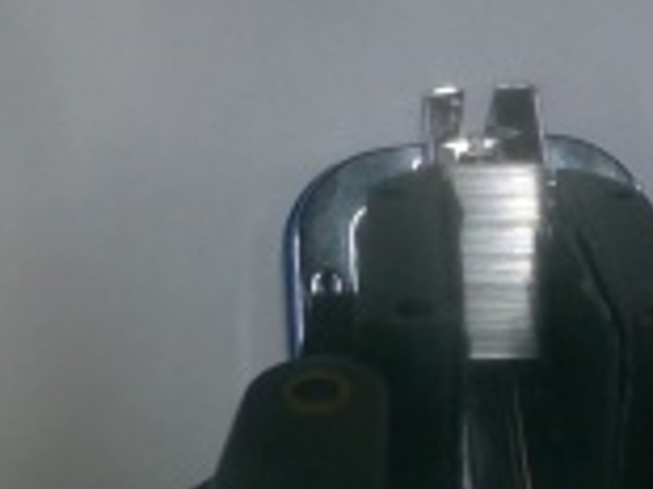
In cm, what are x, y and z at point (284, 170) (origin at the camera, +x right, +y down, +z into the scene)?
(-0.7, -1.3, 15.6)

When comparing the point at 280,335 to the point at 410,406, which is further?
the point at 280,335

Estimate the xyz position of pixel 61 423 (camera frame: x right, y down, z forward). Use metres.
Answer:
(-0.040, 0.027, 0.145)

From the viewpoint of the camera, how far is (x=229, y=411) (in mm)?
144

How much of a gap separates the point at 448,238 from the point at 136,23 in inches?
4.05

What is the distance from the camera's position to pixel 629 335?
7.0 centimetres

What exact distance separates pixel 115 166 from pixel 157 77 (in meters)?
0.018

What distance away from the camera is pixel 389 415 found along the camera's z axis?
0.067 meters

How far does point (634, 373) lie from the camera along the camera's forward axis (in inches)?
2.77

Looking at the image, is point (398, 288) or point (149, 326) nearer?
point (398, 288)

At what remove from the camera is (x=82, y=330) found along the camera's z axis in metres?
0.150

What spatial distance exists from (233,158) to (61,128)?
0.031 meters

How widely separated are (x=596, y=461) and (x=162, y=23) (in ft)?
0.397

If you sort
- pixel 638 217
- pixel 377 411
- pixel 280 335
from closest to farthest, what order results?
pixel 377 411
pixel 638 217
pixel 280 335

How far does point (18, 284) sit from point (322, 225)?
0.056 m

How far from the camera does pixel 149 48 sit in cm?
16.7

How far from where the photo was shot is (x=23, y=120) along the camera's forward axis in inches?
6.46

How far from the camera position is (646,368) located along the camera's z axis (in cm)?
7.0

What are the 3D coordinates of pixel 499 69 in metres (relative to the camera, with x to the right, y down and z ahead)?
(0.031, -0.031, 0.159)

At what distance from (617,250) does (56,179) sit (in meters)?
0.107

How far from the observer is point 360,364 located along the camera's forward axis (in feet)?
0.238

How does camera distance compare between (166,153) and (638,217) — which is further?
(166,153)

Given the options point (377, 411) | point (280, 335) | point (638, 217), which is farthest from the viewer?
point (280, 335)
